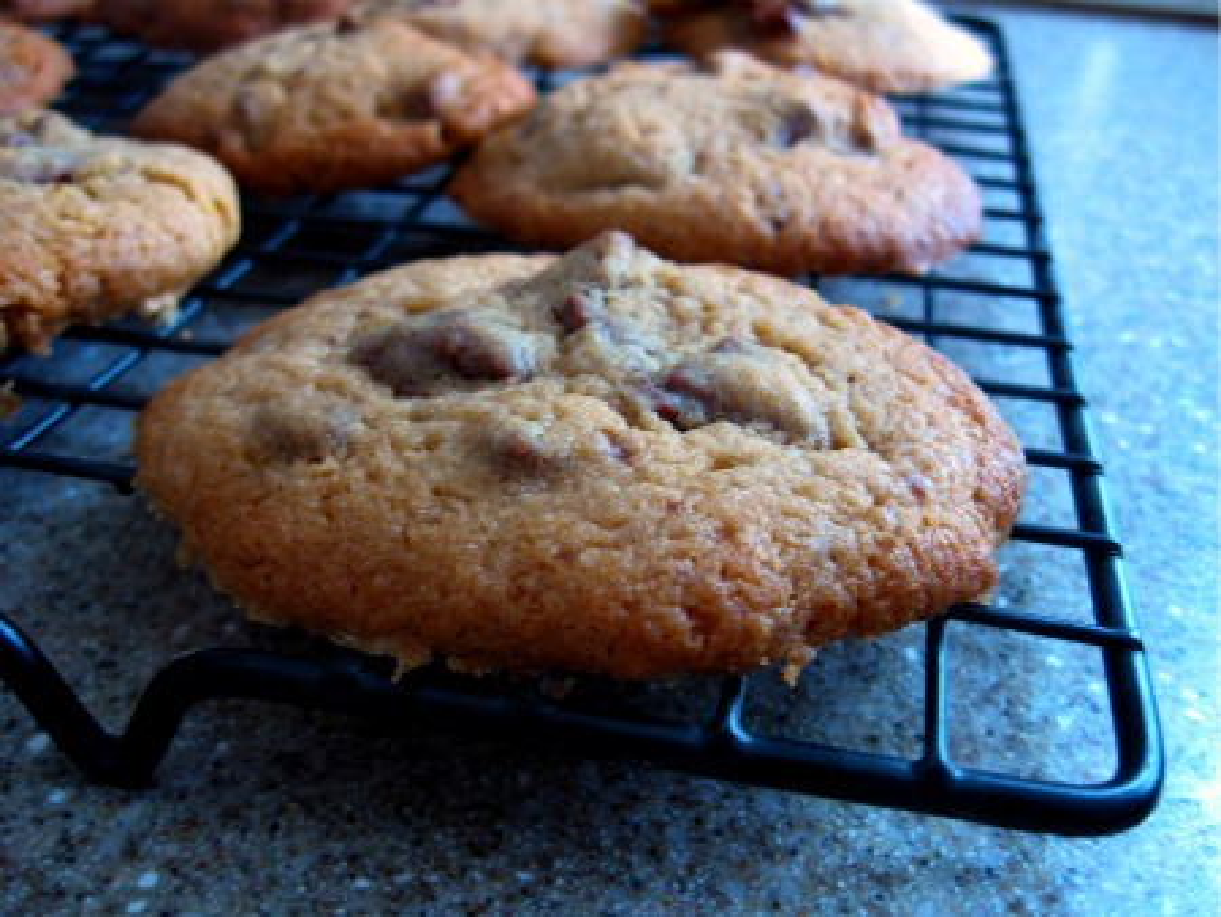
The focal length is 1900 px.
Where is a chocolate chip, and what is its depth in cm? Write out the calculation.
Location: (446, 354)
Edge pixels: (351, 356), (533, 348)
Size in the image = sqrt((533 - 351)**2 + (356 - 348)**2) = 182 px
Real size ~ 1.6 cm
Depth = focal length * real size / size in the image = 1900 * 1.6 / 182 = 16.7 cm
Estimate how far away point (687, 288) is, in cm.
17.7
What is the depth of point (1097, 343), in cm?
21.5
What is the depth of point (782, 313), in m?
0.176
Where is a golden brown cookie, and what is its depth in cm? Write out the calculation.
Location: (584, 470)
Edge pixels: (137, 454), (1024, 478)
Size in the image = sqrt((1024 - 137)**2 + (478 - 454)**2) = 887 px
Real size ~ 7.2 cm
Depth = focal length * real size / size in the image = 1900 * 7.2 / 887 = 15.4 cm
